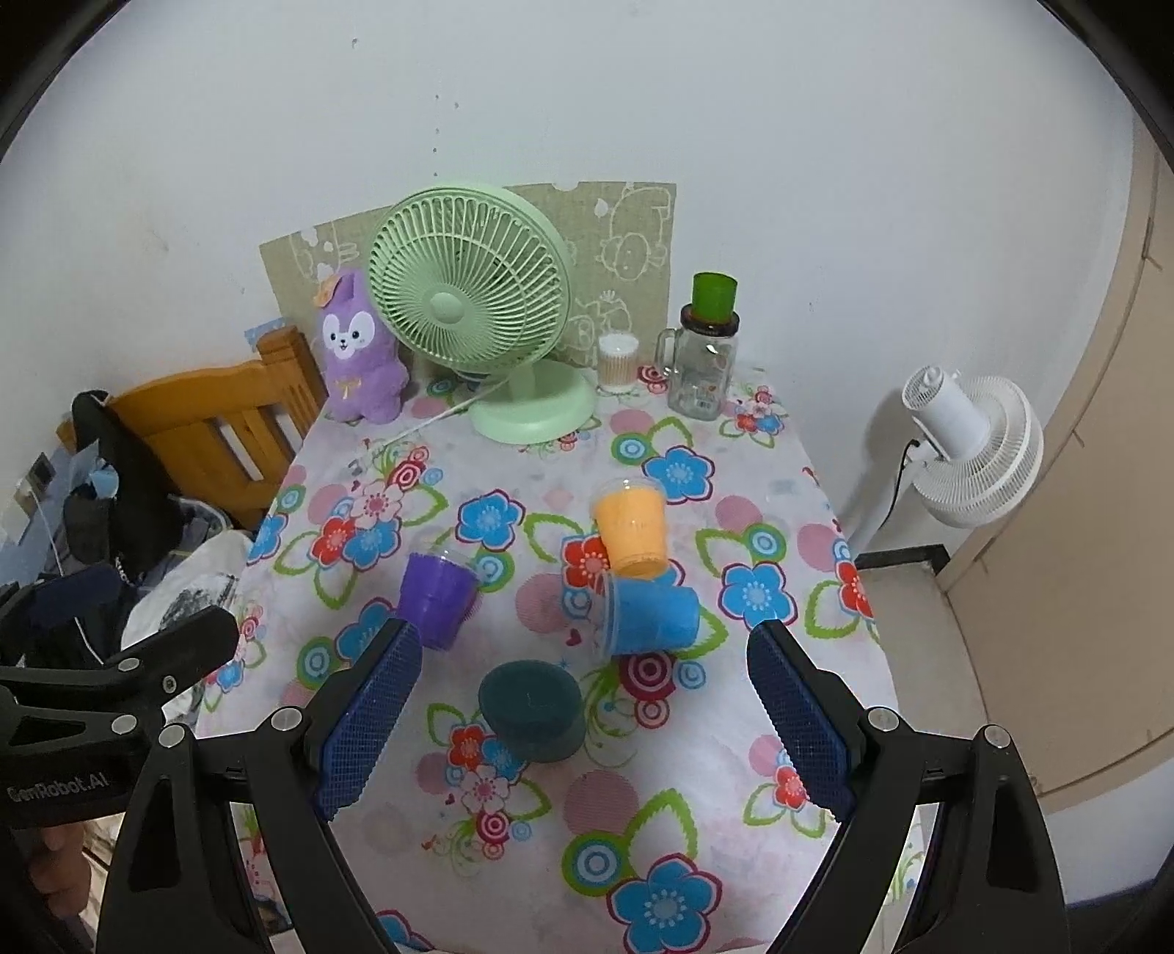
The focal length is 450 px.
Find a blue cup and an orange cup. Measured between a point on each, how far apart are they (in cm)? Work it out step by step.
Blue cup: at (637, 617), depth ≈ 34.3 cm
Orange cup: at (629, 505), depth ≈ 41.4 cm
Gap across the image ≈ 8.7 cm
Depth gap = 41.4 - 34.3 = 7.1 cm
Total distance = √(gap across the image² + depth gap²) = √(8.7² + 7.1²) = 11.2 cm
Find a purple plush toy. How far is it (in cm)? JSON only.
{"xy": [365, 372], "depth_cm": 55.8}
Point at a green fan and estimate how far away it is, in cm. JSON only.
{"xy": [467, 266], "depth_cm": 34.7}
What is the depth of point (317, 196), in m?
0.438
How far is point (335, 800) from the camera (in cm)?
6.3
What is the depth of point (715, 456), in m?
0.544
